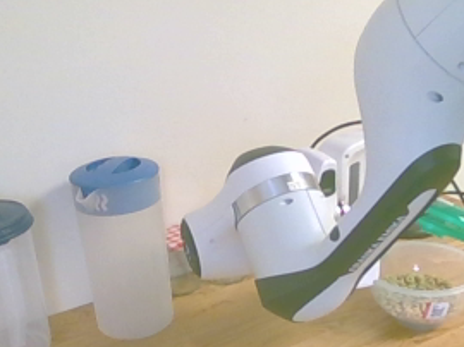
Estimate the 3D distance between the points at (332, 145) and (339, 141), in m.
0.009
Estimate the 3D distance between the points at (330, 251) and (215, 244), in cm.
15.4
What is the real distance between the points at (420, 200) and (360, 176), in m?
0.255
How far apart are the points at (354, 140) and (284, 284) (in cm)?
23.3
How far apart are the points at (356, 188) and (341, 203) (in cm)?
2.7
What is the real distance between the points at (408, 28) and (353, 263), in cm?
21.3
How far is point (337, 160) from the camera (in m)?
0.777
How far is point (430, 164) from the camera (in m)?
0.523
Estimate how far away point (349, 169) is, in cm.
79.9
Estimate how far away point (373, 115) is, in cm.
52.9
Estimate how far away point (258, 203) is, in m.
0.669
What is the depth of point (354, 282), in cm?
64.7
